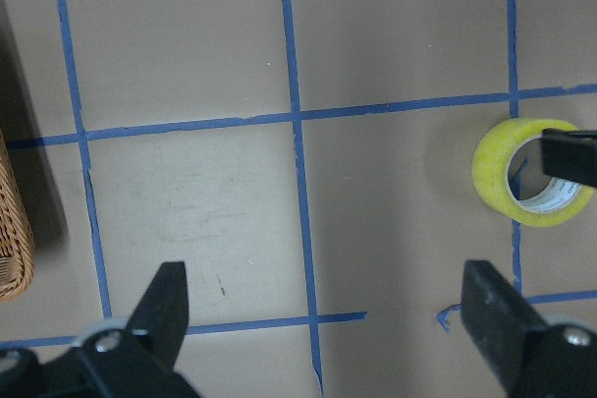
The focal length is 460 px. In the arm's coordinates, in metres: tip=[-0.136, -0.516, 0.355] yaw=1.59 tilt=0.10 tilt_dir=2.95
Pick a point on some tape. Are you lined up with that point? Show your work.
Tape: pixel (532, 172)
Going straight down, the gripper lands at: (302, 161)
Error right in the picture ≈ 0.260 m
Error up in the picture ≈ -0.015 m
Picture right, in the arm's axes = (cos(yaw), sin(yaw)) = (cos(1.59), sin(1.59)) = (-0.019, 1.000)
Picture up, in the arm's axes = (-sin(yaw), cos(yaw)) = (-1.000, -0.019)
Move = error right × picture right + error up × picture up = 0.260 × (-0.019, 1.000) + (-0.015) × (-1.000, -0.019) = (0.010, 0.260) m
New position = tip + move = (-0.136, -0.516) + (0.010, 0.260) = (-0.126, -0.256) m
Length of the move = √(0.010² + 0.260²) = 0.260 m
Lined up (within 0.02 m)? 0.260 ≥ 0.02, so no
